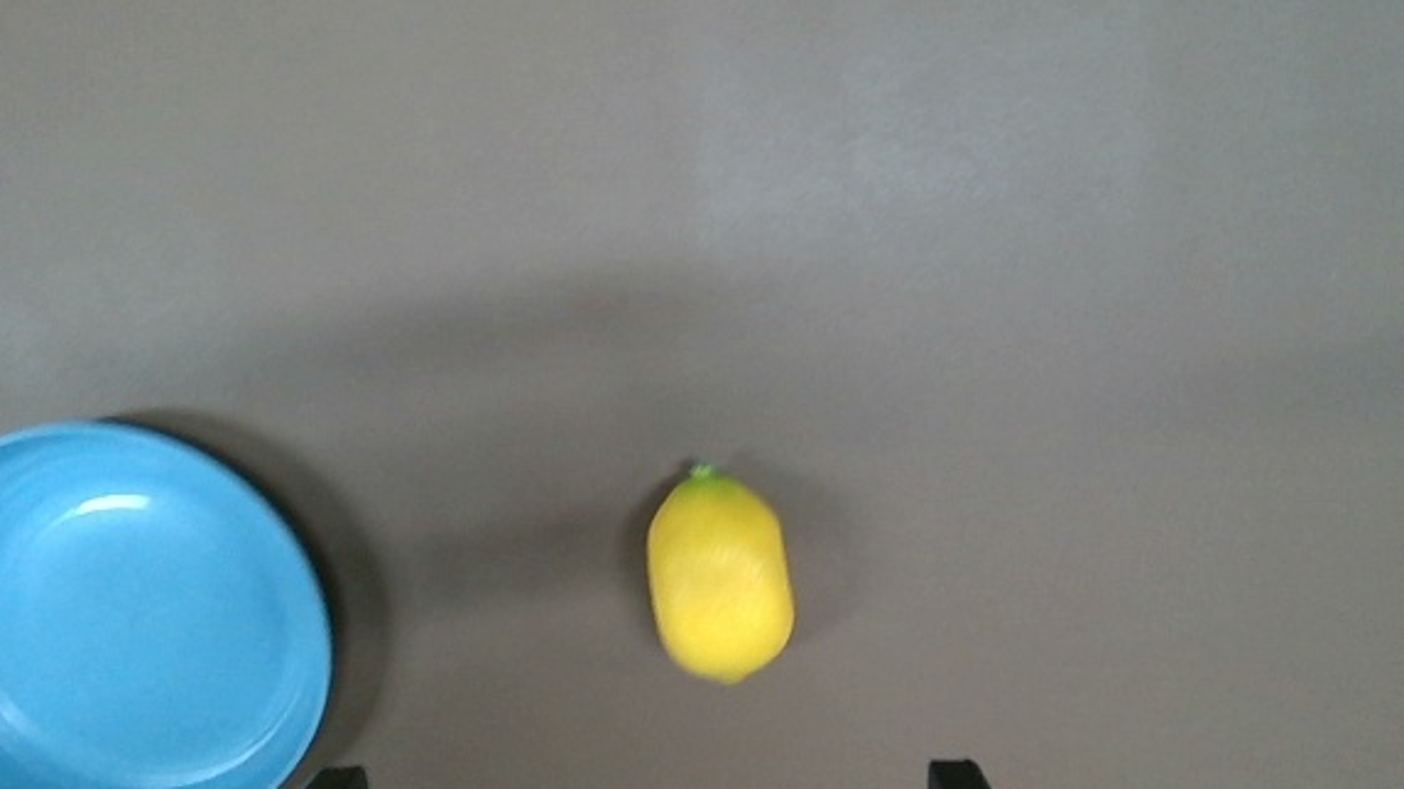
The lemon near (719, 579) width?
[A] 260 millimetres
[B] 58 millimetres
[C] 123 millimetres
B

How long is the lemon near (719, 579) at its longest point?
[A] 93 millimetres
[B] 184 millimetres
A

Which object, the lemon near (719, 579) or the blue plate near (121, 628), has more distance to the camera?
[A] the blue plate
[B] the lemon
A

